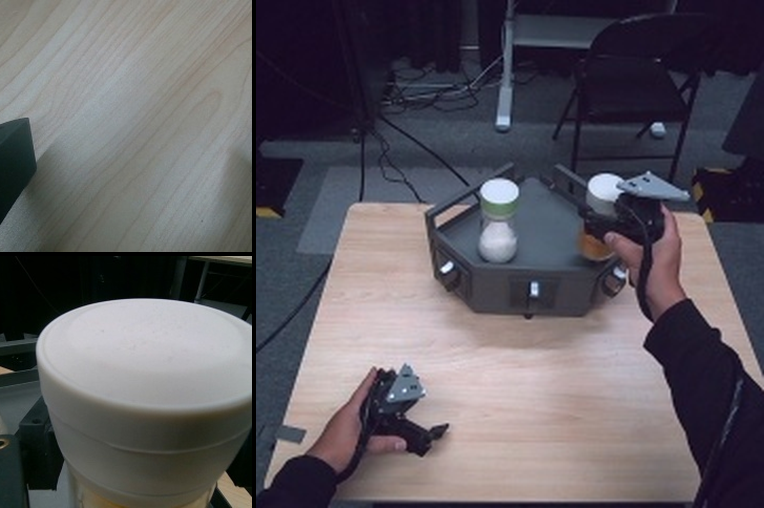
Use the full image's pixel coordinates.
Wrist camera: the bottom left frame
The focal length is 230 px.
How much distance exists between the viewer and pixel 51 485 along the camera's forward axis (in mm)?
78

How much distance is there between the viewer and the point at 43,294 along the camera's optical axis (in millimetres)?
1419

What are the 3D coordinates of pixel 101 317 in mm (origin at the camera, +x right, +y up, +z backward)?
(-8, 21, -72)

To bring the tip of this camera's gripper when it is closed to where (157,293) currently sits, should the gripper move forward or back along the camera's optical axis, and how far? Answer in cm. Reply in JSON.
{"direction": "forward", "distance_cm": 214.2}

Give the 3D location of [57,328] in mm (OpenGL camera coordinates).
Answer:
(-20, 16, -66)

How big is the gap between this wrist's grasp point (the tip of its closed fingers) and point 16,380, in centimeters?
23.3

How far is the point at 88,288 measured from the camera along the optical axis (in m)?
1.541

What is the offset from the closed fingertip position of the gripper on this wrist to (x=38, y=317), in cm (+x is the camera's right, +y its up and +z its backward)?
(-59.0, 43.9, -138.5)

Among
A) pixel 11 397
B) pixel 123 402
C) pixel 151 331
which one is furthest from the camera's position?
pixel 11 397

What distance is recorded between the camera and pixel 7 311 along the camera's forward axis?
4.269 feet

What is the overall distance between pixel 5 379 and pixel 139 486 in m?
0.278

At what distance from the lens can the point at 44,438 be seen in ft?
0.238

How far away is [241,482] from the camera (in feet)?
0.268

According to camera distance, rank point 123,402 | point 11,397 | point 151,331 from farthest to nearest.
point 11,397
point 151,331
point 123,402

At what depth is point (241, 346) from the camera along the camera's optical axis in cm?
6.3

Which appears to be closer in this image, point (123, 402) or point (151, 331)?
point (123, 402)

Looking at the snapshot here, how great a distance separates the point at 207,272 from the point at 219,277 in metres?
0.116

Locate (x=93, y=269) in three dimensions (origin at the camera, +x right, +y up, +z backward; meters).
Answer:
(-0.207, 0.727, -1.456)

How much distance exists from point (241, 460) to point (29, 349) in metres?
0.267

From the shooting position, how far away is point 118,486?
0.207 ft

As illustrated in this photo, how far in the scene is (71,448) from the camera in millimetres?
63

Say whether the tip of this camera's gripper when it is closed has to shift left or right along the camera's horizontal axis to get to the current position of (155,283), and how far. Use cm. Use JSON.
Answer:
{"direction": "right", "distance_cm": 27.7}

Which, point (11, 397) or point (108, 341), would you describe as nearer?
point (108, 341)

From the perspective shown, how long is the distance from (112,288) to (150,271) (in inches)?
21.82

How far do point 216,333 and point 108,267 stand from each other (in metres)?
1.671

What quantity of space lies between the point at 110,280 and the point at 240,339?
1.717m
